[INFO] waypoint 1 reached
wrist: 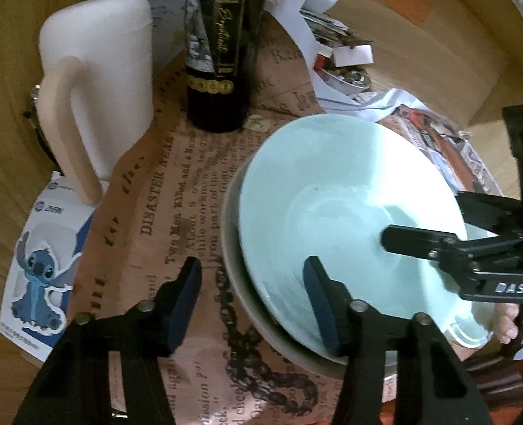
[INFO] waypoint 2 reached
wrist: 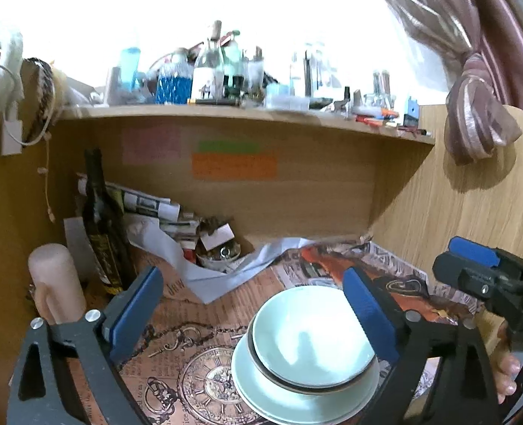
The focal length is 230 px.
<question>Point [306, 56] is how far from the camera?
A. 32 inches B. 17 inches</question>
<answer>B.</answer>
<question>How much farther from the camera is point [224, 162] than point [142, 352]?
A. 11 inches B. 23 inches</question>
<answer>A.</answer>
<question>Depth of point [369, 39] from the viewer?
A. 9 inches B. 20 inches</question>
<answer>B.</answer>
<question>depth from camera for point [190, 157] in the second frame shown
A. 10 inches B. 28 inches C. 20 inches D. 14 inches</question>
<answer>C.</answer>
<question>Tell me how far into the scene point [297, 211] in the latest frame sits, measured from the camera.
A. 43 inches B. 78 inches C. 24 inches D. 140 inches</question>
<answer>C.</answer>
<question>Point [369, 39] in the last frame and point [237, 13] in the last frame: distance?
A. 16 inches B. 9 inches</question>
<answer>A.</answer>
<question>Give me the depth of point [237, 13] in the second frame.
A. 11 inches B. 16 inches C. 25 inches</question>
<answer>B.</answer>
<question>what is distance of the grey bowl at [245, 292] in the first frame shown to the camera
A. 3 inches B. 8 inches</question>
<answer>A.</answer>
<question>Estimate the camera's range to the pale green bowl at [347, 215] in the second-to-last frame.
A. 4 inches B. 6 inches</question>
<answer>B.</answer>
